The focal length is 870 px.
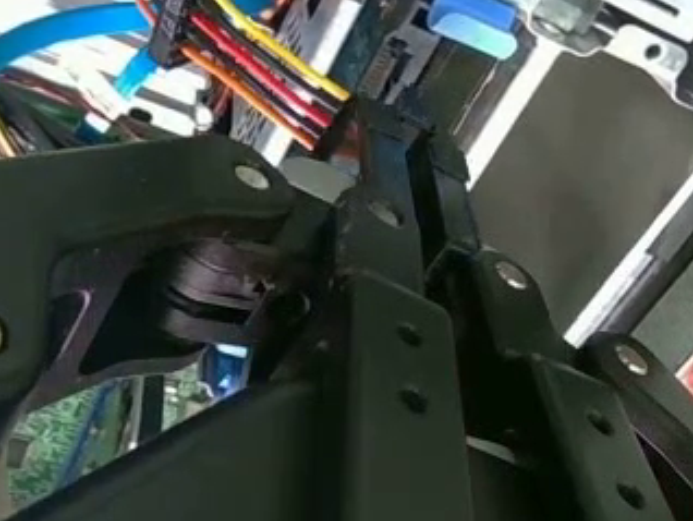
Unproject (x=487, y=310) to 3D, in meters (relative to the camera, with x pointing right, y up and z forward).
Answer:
(0.019, -0.006, 0.115)

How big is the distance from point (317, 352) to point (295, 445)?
1.3 cm

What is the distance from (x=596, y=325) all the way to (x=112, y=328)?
127mm

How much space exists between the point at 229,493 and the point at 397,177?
0.069m

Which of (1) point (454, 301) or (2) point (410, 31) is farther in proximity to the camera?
(2) point (410, 31)

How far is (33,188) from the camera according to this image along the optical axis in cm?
8.8

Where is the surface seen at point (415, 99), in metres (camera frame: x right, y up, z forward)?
(0.014, 0.033, 0.175)

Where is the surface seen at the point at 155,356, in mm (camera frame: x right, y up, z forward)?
(-23, -12, 107)

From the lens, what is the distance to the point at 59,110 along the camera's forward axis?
277 mm

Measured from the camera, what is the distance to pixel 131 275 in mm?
105

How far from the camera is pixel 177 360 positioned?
0.360 feet

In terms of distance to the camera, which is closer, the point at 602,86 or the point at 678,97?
the point at 678,97

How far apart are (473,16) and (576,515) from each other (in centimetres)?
10.4

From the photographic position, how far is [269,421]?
82 mm

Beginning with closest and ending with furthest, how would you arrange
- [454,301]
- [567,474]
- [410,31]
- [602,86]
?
1. [567,474]
2. [454,301]
3. [410,31]
4. [602,86]

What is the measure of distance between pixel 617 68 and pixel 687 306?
8.6 centimetres

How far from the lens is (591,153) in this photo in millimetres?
246

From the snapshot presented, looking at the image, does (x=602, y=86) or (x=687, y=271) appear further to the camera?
(x=602, y=86)

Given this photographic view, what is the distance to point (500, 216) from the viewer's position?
0.959 ft

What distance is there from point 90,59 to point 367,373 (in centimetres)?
20.8

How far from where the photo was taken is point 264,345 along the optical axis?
113 mm

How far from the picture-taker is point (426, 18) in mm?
167

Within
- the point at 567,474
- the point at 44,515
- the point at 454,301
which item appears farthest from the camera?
the point at 454,301
